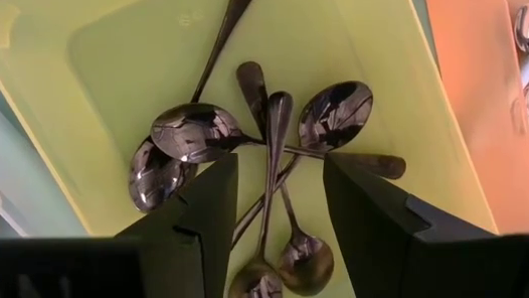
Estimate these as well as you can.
depth of the yellow tray at (57,46)
Use m. Just the number.
=> 0.188
Give the lateral move that would center the gripper on the yellow tray at (57,46). Use m. Just the number. Count left as positive.
=> 0.126
you need to point at the yellow tray at (57,46) - up or down in your camera picture?
=> up
